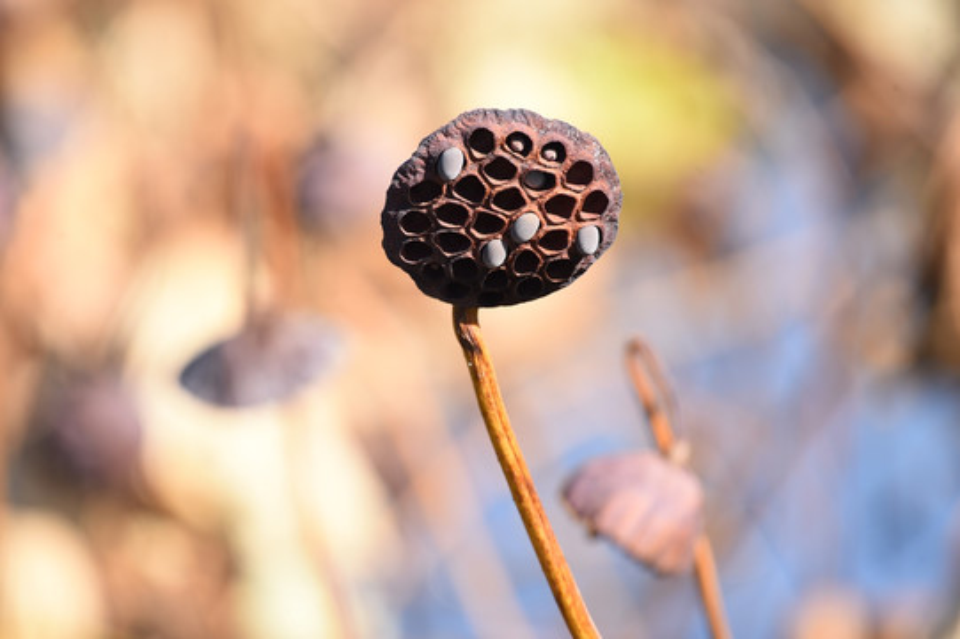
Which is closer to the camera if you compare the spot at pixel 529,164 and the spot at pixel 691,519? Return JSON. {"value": "spot at pixel 529,164"}
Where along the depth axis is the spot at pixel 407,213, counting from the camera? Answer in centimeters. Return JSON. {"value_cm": 77.4}
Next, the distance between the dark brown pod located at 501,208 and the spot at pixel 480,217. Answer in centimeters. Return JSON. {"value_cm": 0.9}
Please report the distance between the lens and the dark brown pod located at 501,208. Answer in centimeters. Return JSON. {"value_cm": 76.7}
